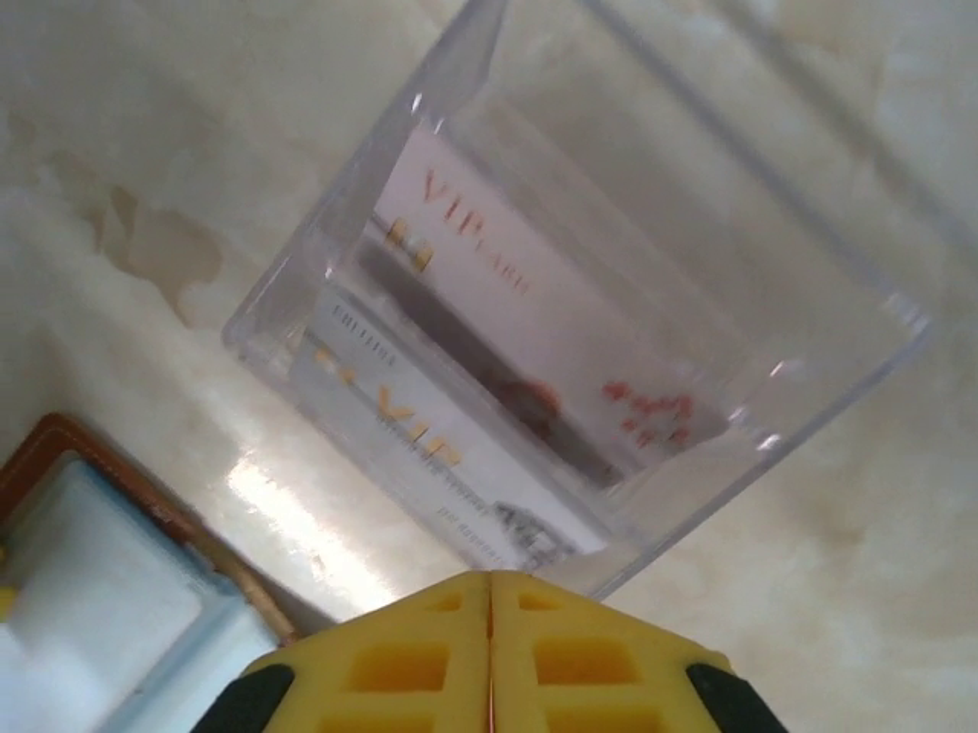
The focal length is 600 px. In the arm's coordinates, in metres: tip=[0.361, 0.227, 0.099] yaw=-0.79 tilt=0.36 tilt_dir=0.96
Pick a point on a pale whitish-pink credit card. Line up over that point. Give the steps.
Pale whitish-pink credit card: pixel (469, 248)
Where the gripper would land: (505, 501)
Gap right in the image ≈ -0.007 m
Gap up in the image ≈ 0.058 m
Image right, in the arm's axes = (cos(yaw), sin(yaw)) = (cos(-0.79), sin(-0.79)) = (0.704, -0.710)
Image up, in the arm's axes = (-sin(yaw), cos(yaw)) = (0.710, 0.704)
Move = gap right · image right + gap up · image up = -0.007 · (0.704, -0.710) + 0.058 · (0.710, 0.704) = (0.036, 0.046) m
Target = tip + move = (0.361, 0.227) + (0.036, 0.046) = (0.397, 0.273) m
Distance to move = √(0.036² + 0.046²) = 0.058 m
Already lined up (within 0.02 m)? 0.058 ≥ 0.02, so no
